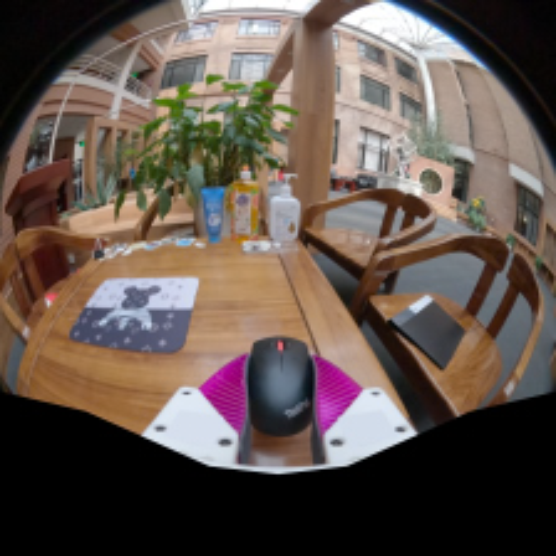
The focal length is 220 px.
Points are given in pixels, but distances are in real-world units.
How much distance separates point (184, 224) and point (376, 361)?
1.612 meters

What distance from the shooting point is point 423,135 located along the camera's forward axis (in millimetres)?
5210

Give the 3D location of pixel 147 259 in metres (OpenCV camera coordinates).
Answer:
(-0.350, -0.048, 0.506)

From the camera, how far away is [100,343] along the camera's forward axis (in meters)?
0.242

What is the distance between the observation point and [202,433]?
2.65 inches

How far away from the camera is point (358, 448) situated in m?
0.058

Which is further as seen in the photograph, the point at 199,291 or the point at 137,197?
the point at 137,197

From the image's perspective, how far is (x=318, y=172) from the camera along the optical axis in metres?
1.575

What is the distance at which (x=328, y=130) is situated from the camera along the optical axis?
138.9 cm

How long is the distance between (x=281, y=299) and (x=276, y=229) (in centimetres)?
29.1

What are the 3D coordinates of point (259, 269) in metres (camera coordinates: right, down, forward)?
(-0.043, -0.018, 0.489)

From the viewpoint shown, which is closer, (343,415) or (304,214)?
(343,415)

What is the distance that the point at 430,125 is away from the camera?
184.79 inches

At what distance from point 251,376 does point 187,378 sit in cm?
15.2

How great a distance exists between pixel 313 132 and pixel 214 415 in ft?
5.924

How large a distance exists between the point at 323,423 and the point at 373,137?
8.648 m

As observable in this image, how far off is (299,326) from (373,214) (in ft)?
14.630

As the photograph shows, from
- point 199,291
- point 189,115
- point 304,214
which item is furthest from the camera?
point 304,214

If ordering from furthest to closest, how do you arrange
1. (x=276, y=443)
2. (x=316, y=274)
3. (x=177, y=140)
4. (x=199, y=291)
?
(x=177, y=140)
(x=316, y=274)
(x=199, y=291)
(x=276, y=443)

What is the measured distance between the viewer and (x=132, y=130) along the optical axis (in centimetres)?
428.4

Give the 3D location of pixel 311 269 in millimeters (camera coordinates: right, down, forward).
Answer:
(77, -19, 502)

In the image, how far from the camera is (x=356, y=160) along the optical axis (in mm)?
6468

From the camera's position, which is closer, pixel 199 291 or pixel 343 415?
pixel 343 415
